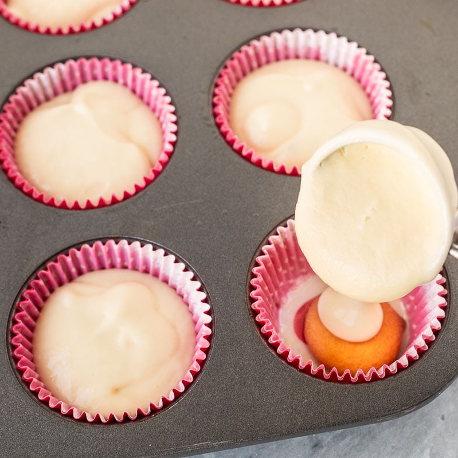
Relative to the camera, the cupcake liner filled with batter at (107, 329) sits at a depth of 33.2 centimeters.
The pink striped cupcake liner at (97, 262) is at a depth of 34.6 centimeters.
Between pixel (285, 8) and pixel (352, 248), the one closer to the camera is pixel (352, 248).
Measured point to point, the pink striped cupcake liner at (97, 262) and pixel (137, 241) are 1.8 centimeters apart.
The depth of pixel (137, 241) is 33.9 centimeters.
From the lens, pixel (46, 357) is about 33.1 centimeters away.
